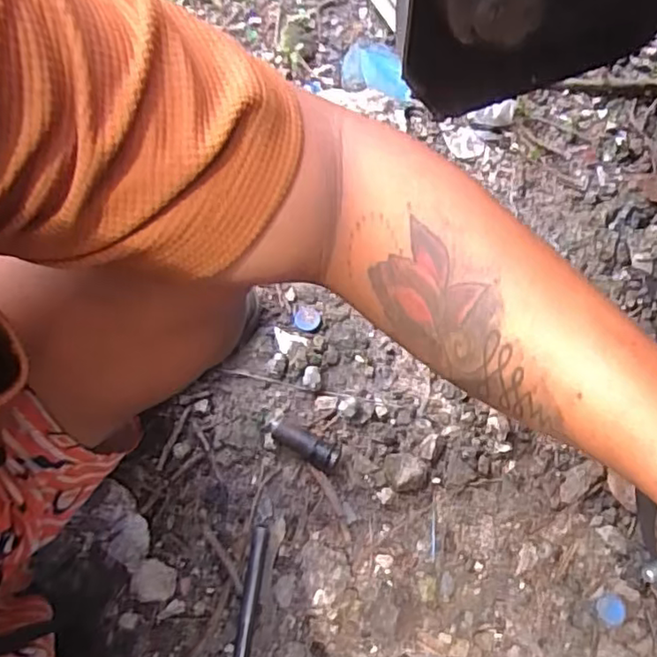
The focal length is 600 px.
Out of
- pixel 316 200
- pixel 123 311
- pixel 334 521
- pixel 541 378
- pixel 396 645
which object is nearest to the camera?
pixel 541 378

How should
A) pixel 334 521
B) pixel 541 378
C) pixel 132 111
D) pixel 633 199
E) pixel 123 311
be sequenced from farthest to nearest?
pixel 633 199, pixel 334 521, pixel 123 311, pixel 541 378, pixel 132 111

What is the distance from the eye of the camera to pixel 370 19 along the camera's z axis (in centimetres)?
91.4

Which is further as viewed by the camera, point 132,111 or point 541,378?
point 541,378

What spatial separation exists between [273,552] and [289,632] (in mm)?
85

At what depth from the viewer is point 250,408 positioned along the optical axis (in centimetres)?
70.4

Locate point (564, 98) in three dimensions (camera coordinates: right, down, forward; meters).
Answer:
(0.326, -0.308, 0.844)

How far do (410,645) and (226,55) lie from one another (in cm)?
55.5

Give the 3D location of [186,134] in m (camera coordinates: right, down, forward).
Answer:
(-0.046, -0.063, 0.223)

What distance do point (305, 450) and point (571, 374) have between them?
0.457 meters

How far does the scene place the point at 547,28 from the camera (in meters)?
0.358

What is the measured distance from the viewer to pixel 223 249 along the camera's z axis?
0.242m

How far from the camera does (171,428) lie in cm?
69.5

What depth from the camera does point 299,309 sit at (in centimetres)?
74.8

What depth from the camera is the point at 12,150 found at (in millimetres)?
195

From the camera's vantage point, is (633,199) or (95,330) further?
(633,199)

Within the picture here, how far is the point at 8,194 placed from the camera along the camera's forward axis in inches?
8.02

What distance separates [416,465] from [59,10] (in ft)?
1.752

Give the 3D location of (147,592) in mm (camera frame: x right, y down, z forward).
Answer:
(-187, 276, 612)

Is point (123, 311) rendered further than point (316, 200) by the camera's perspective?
Yes

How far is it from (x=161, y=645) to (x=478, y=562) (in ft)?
1.122

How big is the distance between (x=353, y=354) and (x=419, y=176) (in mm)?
474

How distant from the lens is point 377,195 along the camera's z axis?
264 mm
